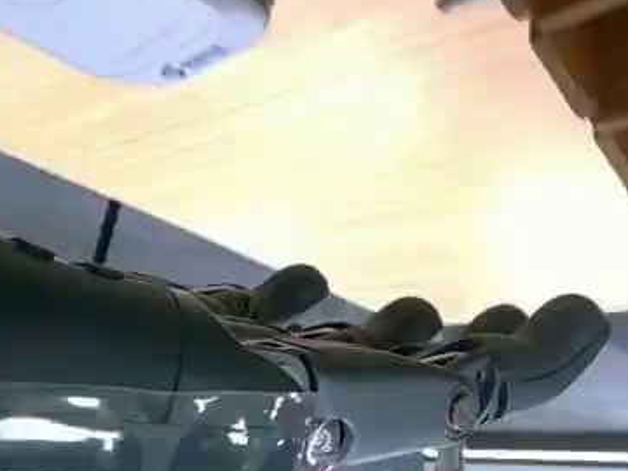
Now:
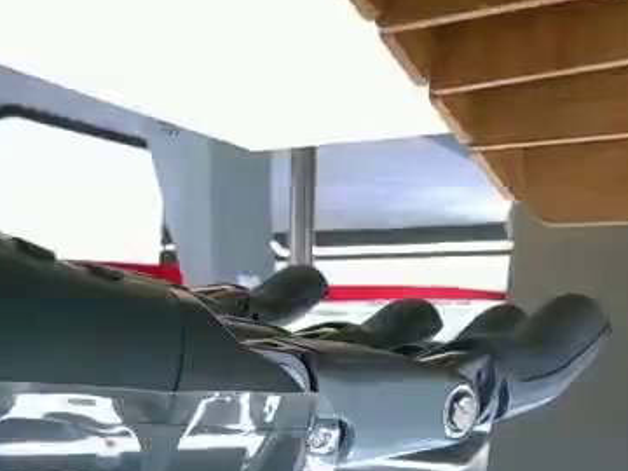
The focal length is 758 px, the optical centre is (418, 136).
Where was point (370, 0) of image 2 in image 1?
[584, 89]
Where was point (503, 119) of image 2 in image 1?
out of view
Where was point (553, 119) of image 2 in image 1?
out of view
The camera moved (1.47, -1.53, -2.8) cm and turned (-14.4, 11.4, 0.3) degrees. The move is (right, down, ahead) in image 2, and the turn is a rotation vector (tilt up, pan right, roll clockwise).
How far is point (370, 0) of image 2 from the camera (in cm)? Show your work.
Match in image 1: (584, 89)
Lens distortion: small
Without the rotation = (584, 89) rotated by (14.4, -11.4, -0.3) degrees = (433, -107)
Parallax in y = -107 - 0 = -107 px
Pixels from centre = -107 - 136 = -243 px
Depth = (focal length · move down - pixels from centre · move ahead) / parallax = (758 · (-1.53) - (-243) · (-2.8)) / (-107) = (-1159.74 - 680.4) / (-107) = -1840.14 / (-107) = 17.2 cm
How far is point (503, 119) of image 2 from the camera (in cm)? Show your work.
Match in image 1: out of view, so can't triangulate
Estimated depth ≈ 21.0 cm
